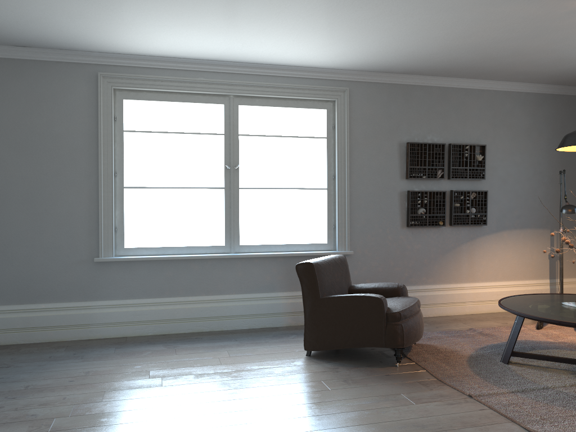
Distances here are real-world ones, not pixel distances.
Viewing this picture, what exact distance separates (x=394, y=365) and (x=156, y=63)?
3573mm

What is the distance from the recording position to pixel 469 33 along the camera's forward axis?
4304mm

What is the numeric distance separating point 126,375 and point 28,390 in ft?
2.10

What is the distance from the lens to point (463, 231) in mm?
5856

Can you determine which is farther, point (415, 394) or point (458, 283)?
point (458, 283)

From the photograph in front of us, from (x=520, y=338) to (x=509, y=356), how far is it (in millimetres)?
840

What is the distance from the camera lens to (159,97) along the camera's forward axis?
16.4 feet

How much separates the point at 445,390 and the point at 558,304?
1210 millimetres

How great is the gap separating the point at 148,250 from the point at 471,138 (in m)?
3.87

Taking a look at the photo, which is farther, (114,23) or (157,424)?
(114,23)

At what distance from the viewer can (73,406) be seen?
311 cm

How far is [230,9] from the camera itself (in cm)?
377

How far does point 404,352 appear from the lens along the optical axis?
417 cm

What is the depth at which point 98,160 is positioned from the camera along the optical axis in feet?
15.8

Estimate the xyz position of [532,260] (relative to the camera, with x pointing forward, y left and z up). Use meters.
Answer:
(6.10, -3.00, -0.58)

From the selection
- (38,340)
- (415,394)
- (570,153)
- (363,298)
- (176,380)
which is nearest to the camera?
(415,394)

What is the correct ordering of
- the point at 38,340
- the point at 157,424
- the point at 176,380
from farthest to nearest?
1. the point at 38,340
2. the point at 176,380
3. the point at 157,424

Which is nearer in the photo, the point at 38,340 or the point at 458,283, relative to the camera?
the point at 38,340

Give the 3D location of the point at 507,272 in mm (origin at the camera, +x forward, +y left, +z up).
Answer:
(6009, -2639, -720)

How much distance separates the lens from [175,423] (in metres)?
2.85

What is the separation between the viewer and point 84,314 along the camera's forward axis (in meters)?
4.76

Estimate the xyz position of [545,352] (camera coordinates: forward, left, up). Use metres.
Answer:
(4.17, -2.15, -1.17)

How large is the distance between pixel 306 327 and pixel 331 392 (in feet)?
2.80
